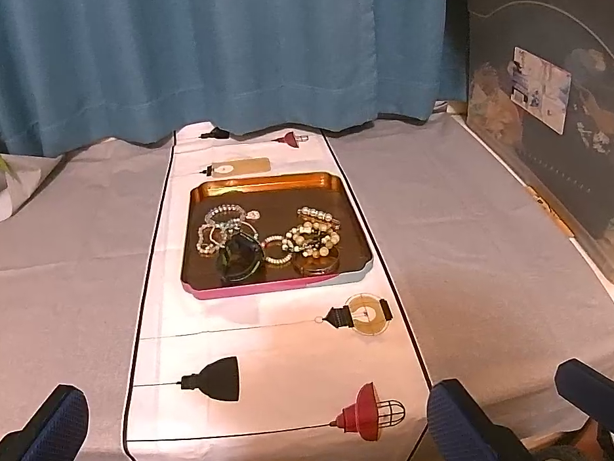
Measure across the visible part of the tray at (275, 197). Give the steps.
Actual size: about 26.2 cm
Edge pixels: (185, 242), (359, 223)
Size in pixels = sqrt((359 - 185)^2 + (242 - 223)^2) = 175 px
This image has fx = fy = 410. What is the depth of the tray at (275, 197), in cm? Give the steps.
Distance = focal length * actual size / size in pixels = 410 * 26.2 / 175 = 61.4 cm
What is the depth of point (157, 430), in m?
0.380
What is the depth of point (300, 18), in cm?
64.3
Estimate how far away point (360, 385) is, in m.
0.398
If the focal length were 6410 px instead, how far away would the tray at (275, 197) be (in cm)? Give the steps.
Distance = focal length * actual size / size in pixels = 6410 * 26.2 / 175 = 959.7 cm
